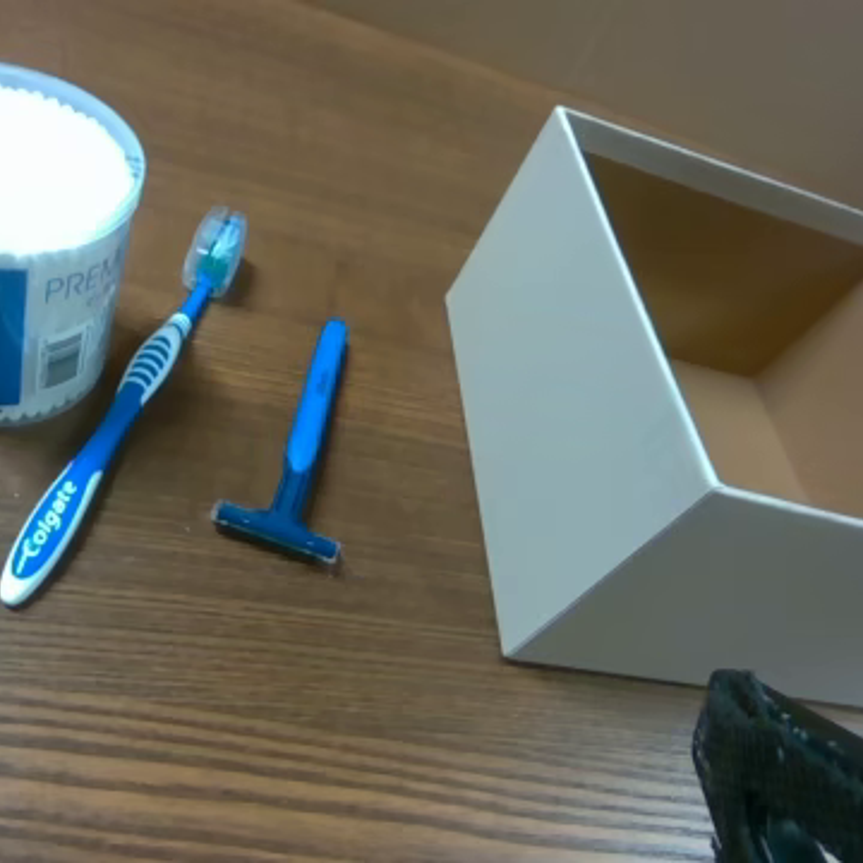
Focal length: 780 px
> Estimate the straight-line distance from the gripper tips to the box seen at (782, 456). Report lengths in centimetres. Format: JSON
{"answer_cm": 36.5}
